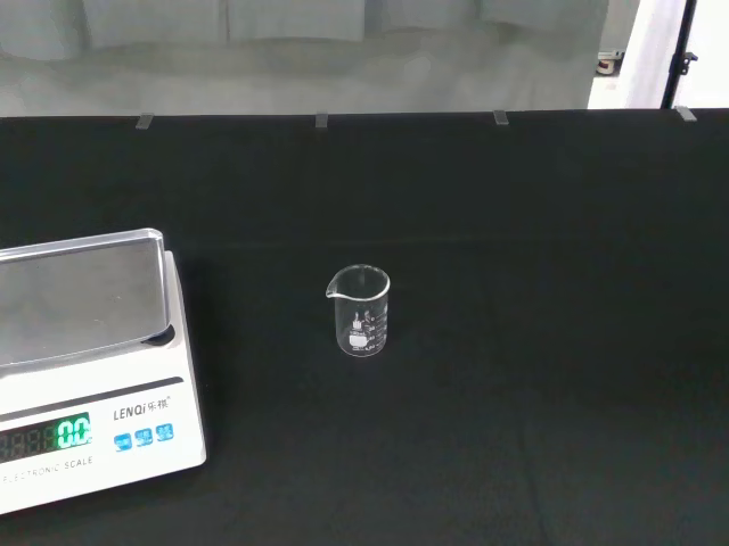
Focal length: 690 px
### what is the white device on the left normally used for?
weighing things

### How far away does the scale at (85, 354) sit from the point where this was shot?
Approximately 586 millimeters.

### Please compute the straight-line distance between pixel (400, 52) and the scale at (85, 354).
Approximately 688 millimeters.

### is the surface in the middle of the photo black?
yes, it's black

### delta depth pixel (457, 135) vs pixel (570, 490)?
Approximately 434 millimeters.

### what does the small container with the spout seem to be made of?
clear glass

### I want to know how far pixel (104, 346) is from the camera.
Approximately 590 millimeters.

